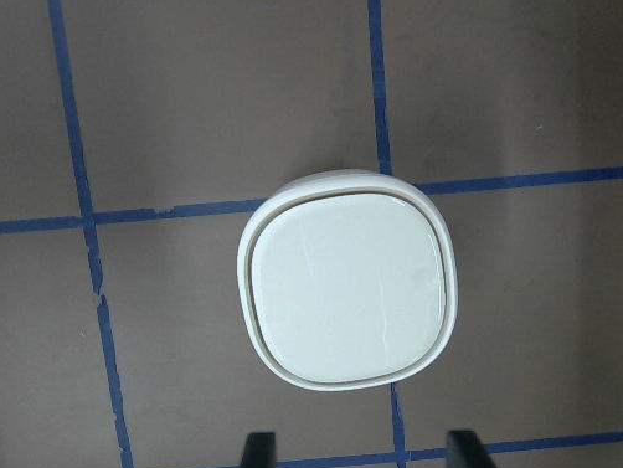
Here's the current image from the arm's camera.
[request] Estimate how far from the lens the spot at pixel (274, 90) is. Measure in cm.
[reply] 44 centimeters
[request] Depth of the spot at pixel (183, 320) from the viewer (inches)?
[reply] 19 inches
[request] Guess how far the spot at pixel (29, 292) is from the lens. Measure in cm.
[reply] 48 centimeters
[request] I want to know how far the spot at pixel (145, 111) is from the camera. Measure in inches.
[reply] 18 inches
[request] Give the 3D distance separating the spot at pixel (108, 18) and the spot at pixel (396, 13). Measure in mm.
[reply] 214 millimeters
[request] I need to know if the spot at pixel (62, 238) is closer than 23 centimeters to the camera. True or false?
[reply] False
